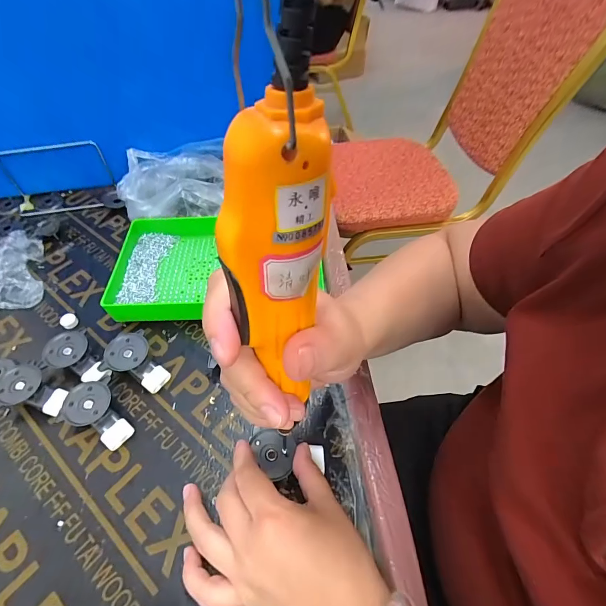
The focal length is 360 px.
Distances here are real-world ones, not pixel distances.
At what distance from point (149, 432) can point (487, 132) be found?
1100mm

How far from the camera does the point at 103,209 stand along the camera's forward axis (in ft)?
1.76

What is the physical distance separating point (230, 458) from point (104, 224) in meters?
0.41

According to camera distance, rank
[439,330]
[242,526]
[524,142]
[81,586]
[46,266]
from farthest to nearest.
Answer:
1. [524,142]
2. [46,266]
3. [439,330]
4. [81,586]
5. [242,526]

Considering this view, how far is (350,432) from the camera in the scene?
325mm

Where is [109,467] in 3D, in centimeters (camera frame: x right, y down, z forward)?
(-17.7, 15.0, 30.3)

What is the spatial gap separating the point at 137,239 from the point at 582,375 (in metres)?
0.47

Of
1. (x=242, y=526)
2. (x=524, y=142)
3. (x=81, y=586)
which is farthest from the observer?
(x=524, y=142)

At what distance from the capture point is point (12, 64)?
1.509 ft

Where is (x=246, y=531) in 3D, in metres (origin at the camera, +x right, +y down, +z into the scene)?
(-0.038, 0.149, 0.220)

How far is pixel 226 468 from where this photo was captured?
0.30 metres

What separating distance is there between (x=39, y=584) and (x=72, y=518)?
0.05 metres

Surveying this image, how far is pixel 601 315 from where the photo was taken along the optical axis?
0.704 ft

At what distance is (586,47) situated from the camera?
0.78m

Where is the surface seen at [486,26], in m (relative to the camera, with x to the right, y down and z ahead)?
(0.497, -0.752, 1.060)

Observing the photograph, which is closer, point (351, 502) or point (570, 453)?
point (570, 453)

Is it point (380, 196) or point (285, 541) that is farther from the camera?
point (380, 196)

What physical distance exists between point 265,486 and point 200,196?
1.209 ft

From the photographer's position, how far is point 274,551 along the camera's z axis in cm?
20.9

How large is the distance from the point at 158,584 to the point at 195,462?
0.09 meters

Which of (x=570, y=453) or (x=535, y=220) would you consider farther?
(x=535, y=220)

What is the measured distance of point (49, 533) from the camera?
10.59 inches

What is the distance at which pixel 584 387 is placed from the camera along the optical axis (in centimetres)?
20.6
